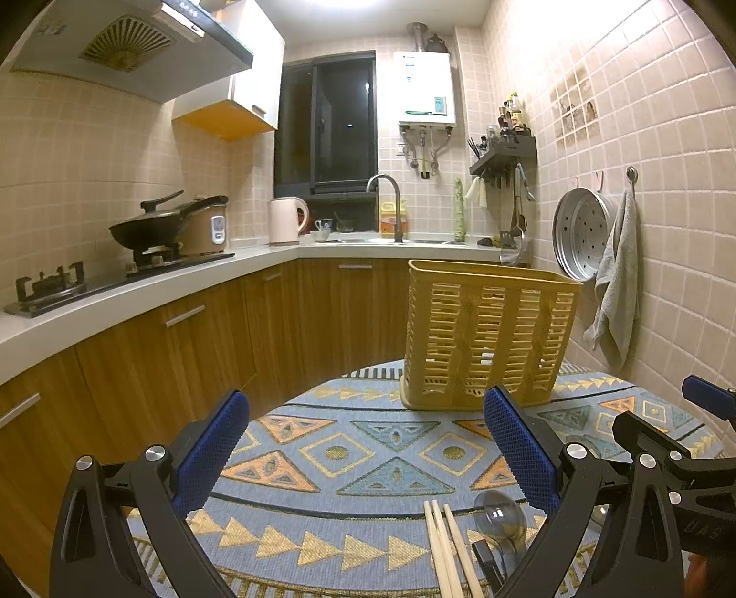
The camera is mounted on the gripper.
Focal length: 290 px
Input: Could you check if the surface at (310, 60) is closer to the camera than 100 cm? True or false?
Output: false
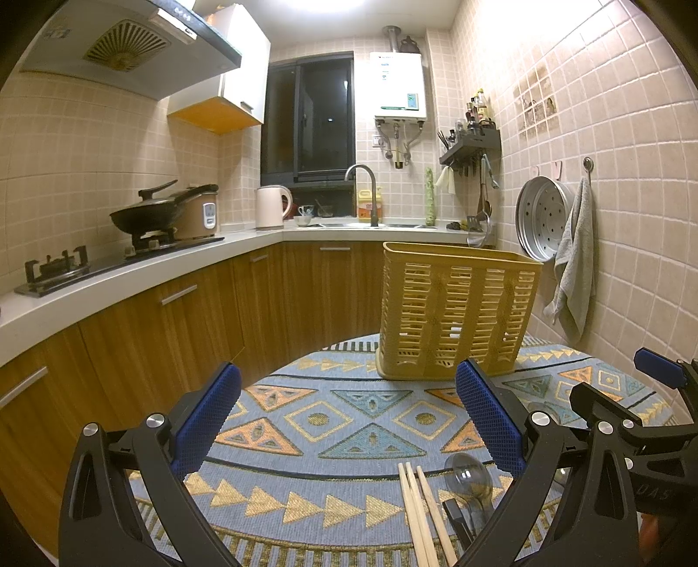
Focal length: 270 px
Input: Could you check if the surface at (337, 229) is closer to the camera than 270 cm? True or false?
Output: true
